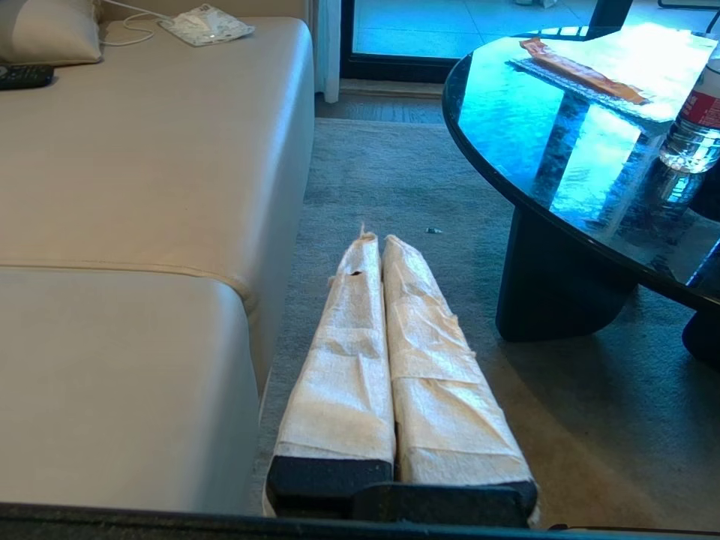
pixel (691, 202) depth from viewpoint - 591 millimetres
pixel (279, 184) → pixel (126, 457) length - 401 millimetres
farther one between pixel (667, 370) and pixel (649, 517) - Pixel (667, 370)
pixel (279, 184) observed depth - 636 millimetres
line length pixel (649, 517) to pixel (667, 370) - 310 millimetres
pixel (126, 457) depth - 320 millimetres
true distance pixel (691, 202) to pixel (674, 340) - 526 millimetres
